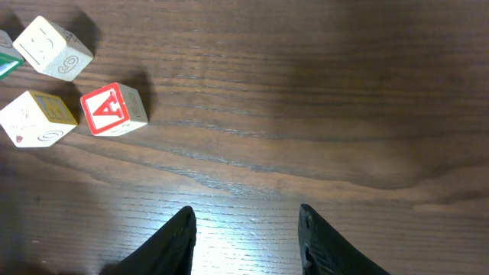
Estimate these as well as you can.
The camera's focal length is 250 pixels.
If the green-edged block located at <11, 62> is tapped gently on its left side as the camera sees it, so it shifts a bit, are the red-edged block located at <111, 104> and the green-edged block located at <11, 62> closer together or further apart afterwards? Closer together
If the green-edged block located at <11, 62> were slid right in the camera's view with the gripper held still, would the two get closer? Yes
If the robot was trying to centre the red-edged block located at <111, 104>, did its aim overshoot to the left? No
